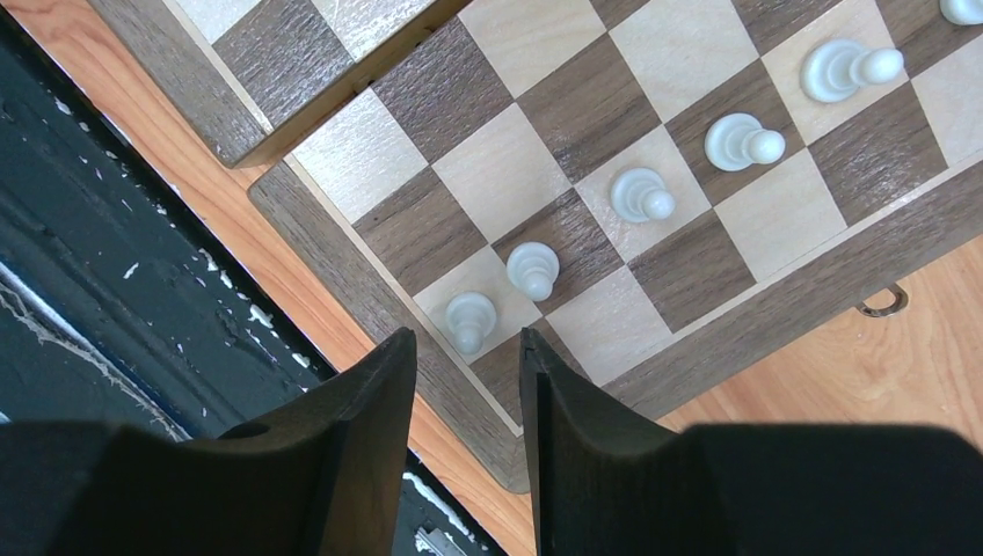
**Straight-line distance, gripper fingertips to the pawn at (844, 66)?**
About 12.5 cm

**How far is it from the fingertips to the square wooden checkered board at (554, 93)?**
About 7.5 cm

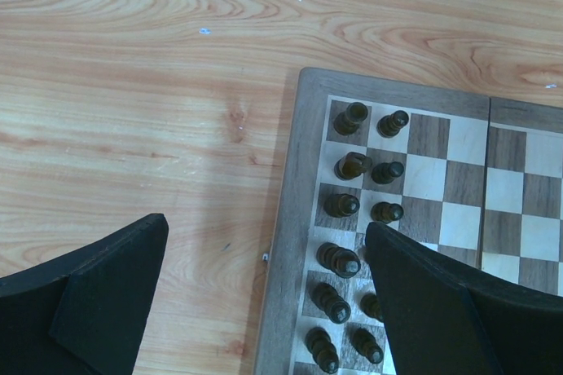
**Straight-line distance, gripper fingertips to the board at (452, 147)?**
About 17.7 cm

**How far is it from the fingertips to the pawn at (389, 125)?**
About 13.5 cm

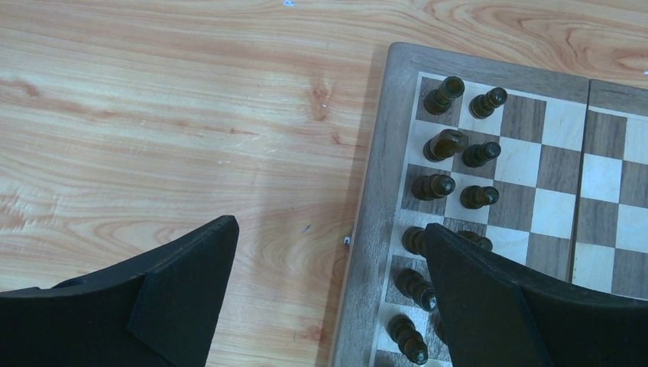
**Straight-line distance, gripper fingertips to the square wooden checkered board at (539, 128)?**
About 17.2 cm

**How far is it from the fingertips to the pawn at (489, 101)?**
About 13.3 cm

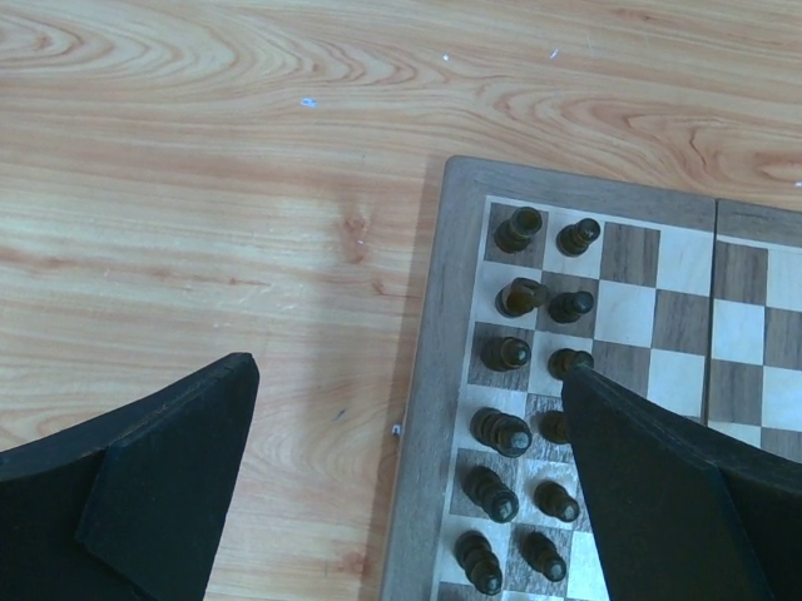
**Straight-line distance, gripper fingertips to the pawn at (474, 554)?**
About 12.1 cm

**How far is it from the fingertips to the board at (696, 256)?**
About 19.9 cm

